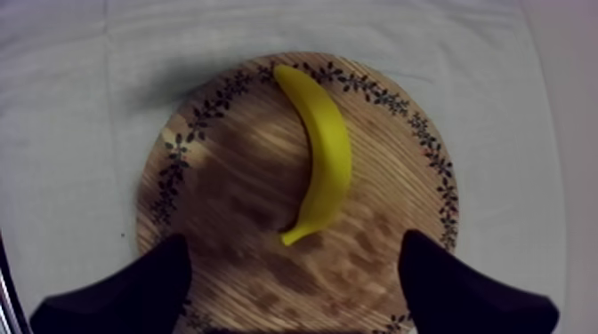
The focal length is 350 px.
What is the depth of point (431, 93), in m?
0.341
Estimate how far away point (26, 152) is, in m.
0.235
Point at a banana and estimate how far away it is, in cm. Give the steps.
Location: (325, 151)
Edges: (311, 77), (317, 231)
Size in the image = √((317 − 311)² + (231 − 77)²) = 154 px
Physical size ≈ 12.8 cm
Distance = focal length × physical size ÷ size in the image = 350 × 12.8 ÷ 154 = 29.1 cm
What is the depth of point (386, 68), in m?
0.328
